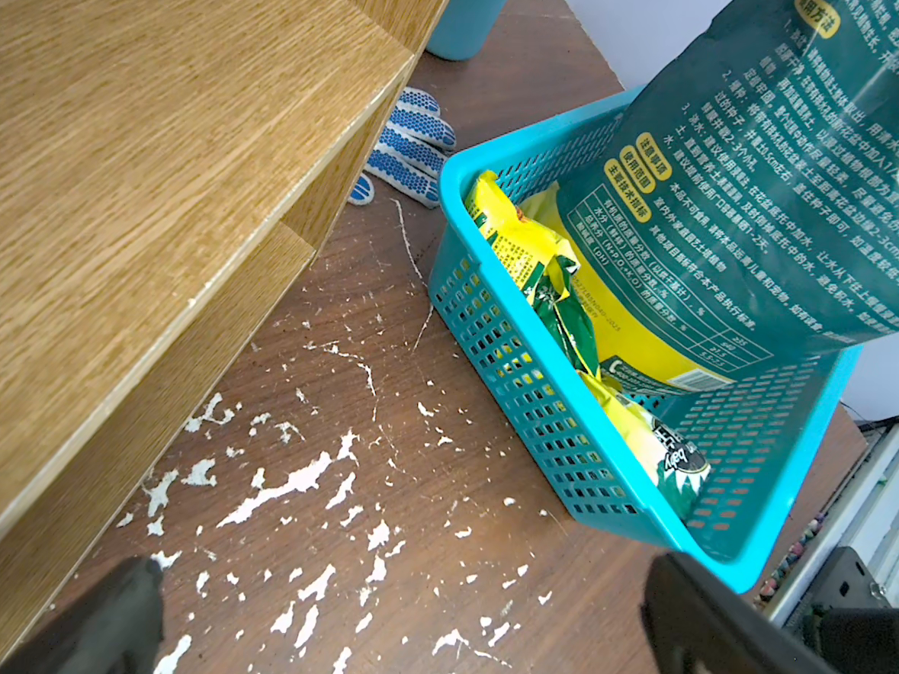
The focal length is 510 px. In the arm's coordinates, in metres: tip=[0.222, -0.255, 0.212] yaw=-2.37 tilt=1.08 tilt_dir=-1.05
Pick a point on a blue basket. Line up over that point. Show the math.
Blue basket: pixel (522, 395)
Where the gripper would land: (223, 614)
Error right in the image ≈ 0.160 m
Error up in the image ≈ 0.113 m
Image right, in the arm's axes = (cos(yaw), sin(yaw)) = (cos(-2.37), sin(-2.37)) = (-0.717, -0.697)
Image up, in the arm's axes = (-sin(yaw), cos(yaw)) = (0.697, -0.717)
Move = error right × image right + error up × image up = 0.160 × (-0.717, -0.697) + 0.113 × (0.697, -0.717) = (-0.036, -0.193) m
Goal = tip + move = (0.222, -0.255) + (-0.036, -0.193) = (0.186, -0.448) m
Distance to move = √((-0.036)² + (-0.193)²) = 0.196 m
Lined up to begin with (within 0.02 m)? 0.196 ≥ 0.02, so no
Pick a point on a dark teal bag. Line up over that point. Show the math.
Dark teal bag: pixel (894, 118)
Where the gripper would land: (223, 614)
Error right in the image ≈ 0.236 m
Error up in the image ≈ 0.181 m
Image right, in the arm's axes = (cos(yaw), sin(yaw)) = (cos(-2.37), sin(-2.37)) = (-0.717, -0.697)
Image up, in the arm's axes = (-sin(yaw), cos(yaw)) = (0.697, -0.717)
Move = error right × image right + error up × image up = 0.236 × (-0.717, -0.697) + 0.181 × (0.697, -0.717) = (-0.043, -0.294) m
Goal = tip + move = (0.222, -0.255) + (-0.043, -0.294) = (0.179, -0.549) m
Distance to move = √((-0.043)² + (-0.294)²) = 0.297 m
Lined up to begin with (within 0.02 m)? 0.297 ≥ 0.02, so no
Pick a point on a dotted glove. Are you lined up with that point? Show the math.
Dotted glove: pixel (409, 144)
Where the gripper would land: (223, 614)
Error right in the image ≈ 0.099 m
Error up in the image ≈ 0.326 m
Image right, in the arm's axes = (cos(yaw), sin(yaw)) = (cos(-2.37), sin(-2.37)) = (-0.717, -0.697)
Image up, in the arm's axes = (-sin(yaw), cos(yaw)) = (0.697, -0.717)
Move = error right × image right + error up × image up = 0.099 × (-0.717, -0.697) + 0.326 × (0.697, -0.717) = (0.156, -0.303) m
Goal = tip + move = (0.222, -0.255) + (0.156, -0.303) = (0.378, -0.558) m
Distance to move = √(0.156² + (-0.303)²) = 0.341 m
Lined up (within 0.02 m)? 0.341 ≥ 0.02, so no
